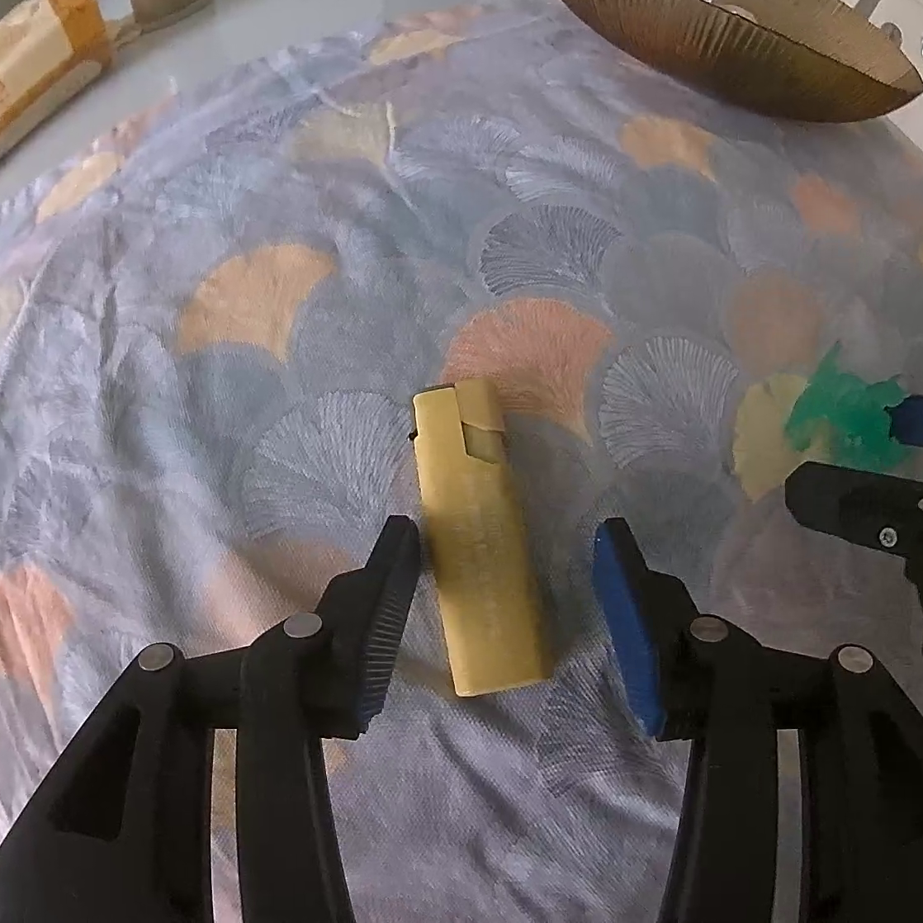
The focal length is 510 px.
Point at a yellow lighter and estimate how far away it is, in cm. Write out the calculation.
Position in the image: (484, 536)
Opposite edges: (428, 546), (525, 526)
Apparent span = sqrt((525 - 428)^2 + (546 - 526)^2) = 99 px
Actual span: about 2.4 cm
Depth = focal length * actual span / apparent span = 510 * 2.4 / 99 = 12.4 cm
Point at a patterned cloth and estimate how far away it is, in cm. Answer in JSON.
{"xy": [261, 222], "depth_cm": 16.3}
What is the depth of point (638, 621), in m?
0.081
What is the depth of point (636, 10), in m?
0.170
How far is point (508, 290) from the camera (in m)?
0.160
